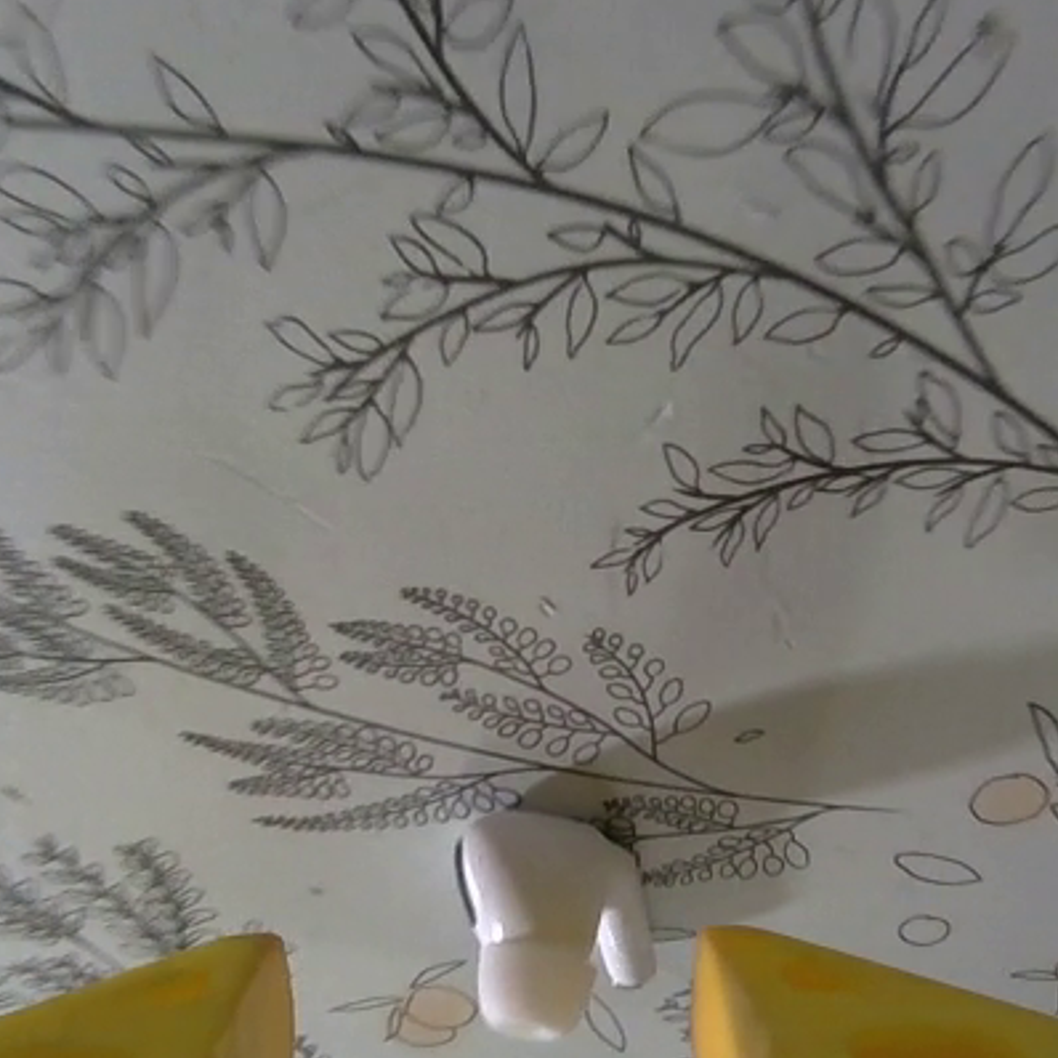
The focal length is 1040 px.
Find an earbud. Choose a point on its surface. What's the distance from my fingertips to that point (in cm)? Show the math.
Where the fingertips would meet: at (494, 979), depth ≈ 9.3 cm
Earbud: at (554, 891), depth ≈ 10.6 cm
Forward = object depth - fingertip depth = 10.6 - 9.3 = 1.3 cm
Right of the fingertips ≈ 0.6 cm
Down from the fingertips ≈ -0.4 cm
Total distance = sqrt(forward^2 + right^2 + down^2) = sqrt(1.3^2 + 0.6^2 + (-0.4)^2) = 1.5 cm
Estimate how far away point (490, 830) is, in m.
0.111
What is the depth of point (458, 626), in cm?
10.0
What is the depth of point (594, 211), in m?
0.078
